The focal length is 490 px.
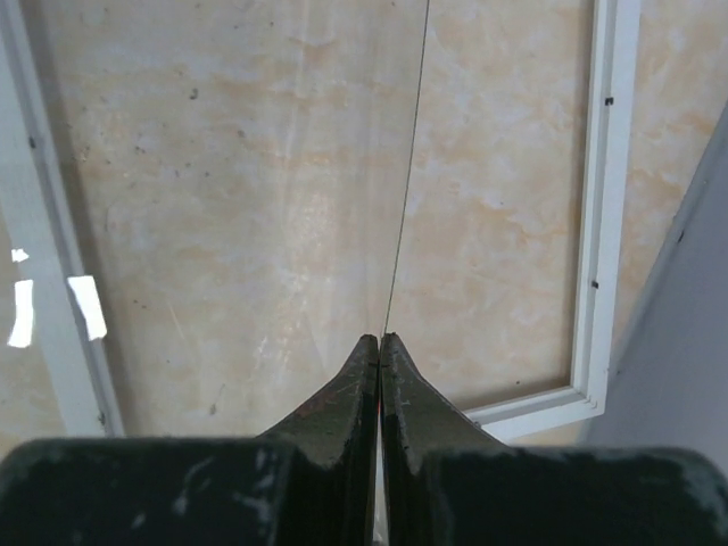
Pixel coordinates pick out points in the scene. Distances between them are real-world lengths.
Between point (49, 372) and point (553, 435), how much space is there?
0.35 meters

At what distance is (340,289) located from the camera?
306 mm

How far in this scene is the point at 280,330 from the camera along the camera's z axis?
0.993 ft

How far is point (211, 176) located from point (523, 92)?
0.638 feet

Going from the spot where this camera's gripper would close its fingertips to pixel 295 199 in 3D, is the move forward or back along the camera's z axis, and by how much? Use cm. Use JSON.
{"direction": "forward", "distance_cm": 13.6}

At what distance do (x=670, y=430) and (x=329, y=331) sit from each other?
11.94 inches

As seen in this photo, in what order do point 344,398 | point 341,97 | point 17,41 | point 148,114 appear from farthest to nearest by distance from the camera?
1. point 341,97
2. point 148,114
3. point 17,41
4. point 344,398

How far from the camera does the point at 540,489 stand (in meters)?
0.03

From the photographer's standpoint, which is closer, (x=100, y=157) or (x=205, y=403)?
(x=100, y=157)

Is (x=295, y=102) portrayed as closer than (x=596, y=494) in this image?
No

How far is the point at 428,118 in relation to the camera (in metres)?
0.29

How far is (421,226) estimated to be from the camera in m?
0.31

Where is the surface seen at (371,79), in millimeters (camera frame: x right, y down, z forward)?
(5, -109, 277)

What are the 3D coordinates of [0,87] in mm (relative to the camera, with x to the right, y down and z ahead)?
(-153, -78, 215)

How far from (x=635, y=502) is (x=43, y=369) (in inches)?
12.26

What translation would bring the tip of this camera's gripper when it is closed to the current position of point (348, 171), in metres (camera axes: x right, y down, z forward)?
(-0.014, -0.081, 0.139)

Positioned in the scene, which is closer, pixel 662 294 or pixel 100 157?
pixel 100 157

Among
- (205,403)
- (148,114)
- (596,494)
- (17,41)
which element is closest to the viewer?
(596,494)

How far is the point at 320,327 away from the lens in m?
0.31

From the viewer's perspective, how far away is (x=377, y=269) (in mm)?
308

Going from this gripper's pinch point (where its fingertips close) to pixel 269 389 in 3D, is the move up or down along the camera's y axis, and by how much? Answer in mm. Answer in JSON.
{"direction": "down", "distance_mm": 51}

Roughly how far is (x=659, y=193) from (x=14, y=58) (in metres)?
0.39

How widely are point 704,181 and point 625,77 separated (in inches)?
7.92

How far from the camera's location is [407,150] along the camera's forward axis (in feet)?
0.96

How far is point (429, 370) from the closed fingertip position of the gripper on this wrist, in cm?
19.9

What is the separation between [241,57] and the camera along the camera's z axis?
25.8 centimetres

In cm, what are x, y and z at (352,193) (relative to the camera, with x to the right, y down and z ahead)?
(-0.7, -4.6, 29.1)
